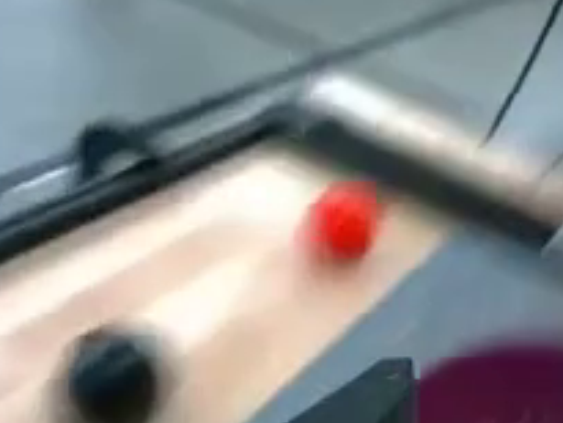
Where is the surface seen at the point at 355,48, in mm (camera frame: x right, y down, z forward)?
(295, -630, 3497)

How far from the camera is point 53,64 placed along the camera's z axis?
2.963 m

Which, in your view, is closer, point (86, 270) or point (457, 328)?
point (457, 328)

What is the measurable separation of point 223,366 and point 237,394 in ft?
0.082

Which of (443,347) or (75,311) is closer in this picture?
(443,347)

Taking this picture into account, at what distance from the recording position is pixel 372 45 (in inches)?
139.97

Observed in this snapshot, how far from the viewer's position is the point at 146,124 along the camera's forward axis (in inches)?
107.00

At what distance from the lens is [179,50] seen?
3.200m

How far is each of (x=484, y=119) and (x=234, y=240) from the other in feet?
8.324

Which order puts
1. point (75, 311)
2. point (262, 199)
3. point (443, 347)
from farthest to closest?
point (262, 199)
point (75, 311)
point (443, 347)

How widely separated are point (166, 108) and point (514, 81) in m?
1.415

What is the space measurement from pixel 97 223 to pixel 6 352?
149mm

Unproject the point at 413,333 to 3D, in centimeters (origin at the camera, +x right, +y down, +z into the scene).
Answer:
(6.0, 5.5, 40.2)

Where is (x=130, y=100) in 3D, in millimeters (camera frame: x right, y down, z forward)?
(-420, -326, 2840)

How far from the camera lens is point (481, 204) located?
0.779 m

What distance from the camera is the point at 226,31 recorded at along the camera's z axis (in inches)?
134.95

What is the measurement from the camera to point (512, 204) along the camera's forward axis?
0.788 metres

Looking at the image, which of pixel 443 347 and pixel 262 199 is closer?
pixel 443 347

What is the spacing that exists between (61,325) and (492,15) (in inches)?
148.55

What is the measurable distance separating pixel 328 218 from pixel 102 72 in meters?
2.398

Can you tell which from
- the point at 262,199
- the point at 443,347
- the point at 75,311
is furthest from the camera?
the point at 262,199

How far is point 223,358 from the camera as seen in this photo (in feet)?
1.908

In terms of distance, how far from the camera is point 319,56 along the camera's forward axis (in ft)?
10.980
